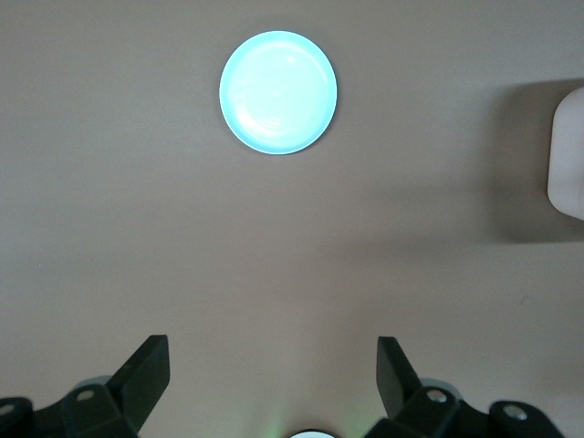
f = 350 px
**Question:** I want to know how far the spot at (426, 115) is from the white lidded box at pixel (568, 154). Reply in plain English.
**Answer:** Somewhere around 0.206 m.

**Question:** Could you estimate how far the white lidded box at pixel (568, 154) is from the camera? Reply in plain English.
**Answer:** Its depth is about 0.505 m.

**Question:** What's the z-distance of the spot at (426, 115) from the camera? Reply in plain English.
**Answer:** The spot at (426, 115) sits about 0.562 m away.

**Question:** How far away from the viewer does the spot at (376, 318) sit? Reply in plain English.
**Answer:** 0.636 m from the camera.

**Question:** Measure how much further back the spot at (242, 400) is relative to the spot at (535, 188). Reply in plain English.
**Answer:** Something like 0.113 m.

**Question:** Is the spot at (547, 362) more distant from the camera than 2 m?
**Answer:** No

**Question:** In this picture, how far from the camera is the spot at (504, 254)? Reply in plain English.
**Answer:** 0.598 m, roughly.

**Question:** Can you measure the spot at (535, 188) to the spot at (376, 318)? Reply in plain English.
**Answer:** ~0.342 m

